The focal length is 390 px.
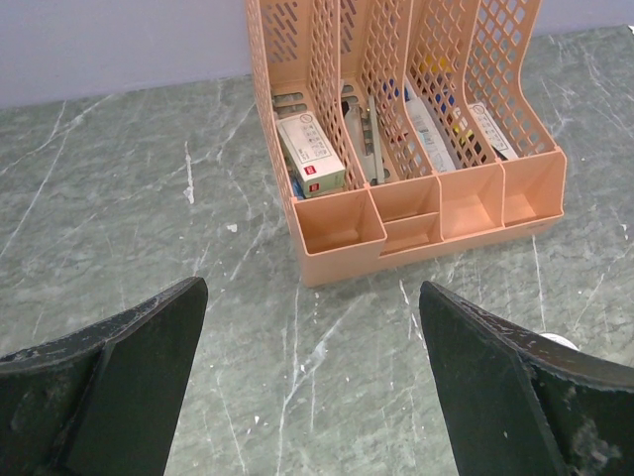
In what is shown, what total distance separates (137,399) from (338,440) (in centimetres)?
33.5

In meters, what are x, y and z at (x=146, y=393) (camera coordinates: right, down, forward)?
(-0.043, 0.039, 0.097)

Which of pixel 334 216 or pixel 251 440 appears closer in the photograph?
pixel 251 440

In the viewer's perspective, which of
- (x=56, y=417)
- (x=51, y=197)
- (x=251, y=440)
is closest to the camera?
(x=56, y=417)

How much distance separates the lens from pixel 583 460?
0.063 m

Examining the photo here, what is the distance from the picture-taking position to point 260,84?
49.1 cm

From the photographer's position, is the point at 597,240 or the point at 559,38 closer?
the point at 597,240

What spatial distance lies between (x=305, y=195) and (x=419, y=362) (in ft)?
0.774

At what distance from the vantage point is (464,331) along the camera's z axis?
0.350 feet

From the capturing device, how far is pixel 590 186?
21.27 inches

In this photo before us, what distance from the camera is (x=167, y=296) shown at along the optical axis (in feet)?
0.395

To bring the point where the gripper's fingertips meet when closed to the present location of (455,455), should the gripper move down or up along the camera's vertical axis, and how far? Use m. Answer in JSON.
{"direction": "down", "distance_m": 0.044}

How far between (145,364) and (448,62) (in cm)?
52.1

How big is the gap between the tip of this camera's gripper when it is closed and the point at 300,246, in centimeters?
25.5

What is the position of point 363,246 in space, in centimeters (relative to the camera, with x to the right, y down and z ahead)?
(4.7, 0.6, 39.0)

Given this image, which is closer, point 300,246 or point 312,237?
point 300,246

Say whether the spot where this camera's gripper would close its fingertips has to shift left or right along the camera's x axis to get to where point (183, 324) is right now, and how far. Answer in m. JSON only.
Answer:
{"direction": "left", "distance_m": 0.044}

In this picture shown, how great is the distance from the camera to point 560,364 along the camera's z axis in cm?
7.4

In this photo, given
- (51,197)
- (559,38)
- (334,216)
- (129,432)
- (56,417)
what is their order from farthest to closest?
(559,38) → (51,197) → (334,216) → (129,432) → (56,417)

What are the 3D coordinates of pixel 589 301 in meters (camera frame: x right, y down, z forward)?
(0.329, 0.074, 0.460)

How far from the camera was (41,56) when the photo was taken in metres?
0.513

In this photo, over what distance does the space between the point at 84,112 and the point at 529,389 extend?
65.0 centimetres

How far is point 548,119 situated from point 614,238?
21.0 cm

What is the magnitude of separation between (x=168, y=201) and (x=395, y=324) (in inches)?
12.56

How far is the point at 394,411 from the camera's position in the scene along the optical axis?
1.295 feet

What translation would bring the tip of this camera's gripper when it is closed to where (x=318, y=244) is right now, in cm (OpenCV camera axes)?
(0.2, -1.4, 31.8)

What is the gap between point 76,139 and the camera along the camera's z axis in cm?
53.6
